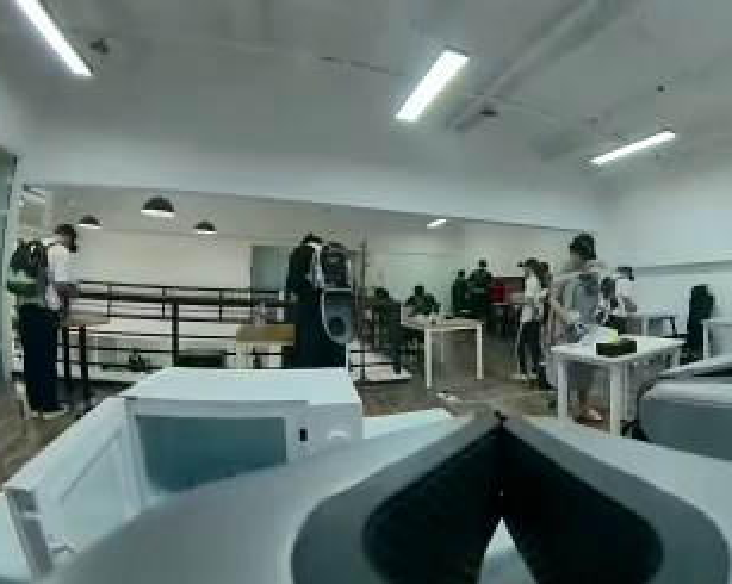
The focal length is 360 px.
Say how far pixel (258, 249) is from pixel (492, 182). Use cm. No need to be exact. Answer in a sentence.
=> The actual distance between pixel (258, 249) and pixel (492, 182) is close to 348 centimeters.
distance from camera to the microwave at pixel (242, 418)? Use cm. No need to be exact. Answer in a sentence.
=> Along the camera's viewing axis, the microwave at pixel (242, 418) is 67 centimeters out.
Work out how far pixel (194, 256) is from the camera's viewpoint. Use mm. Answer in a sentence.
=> The z-distance from the camera to pixel (194, 256) is 5201 millimeters.
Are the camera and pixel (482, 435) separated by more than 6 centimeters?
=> Yep
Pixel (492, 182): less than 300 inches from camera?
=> Yep
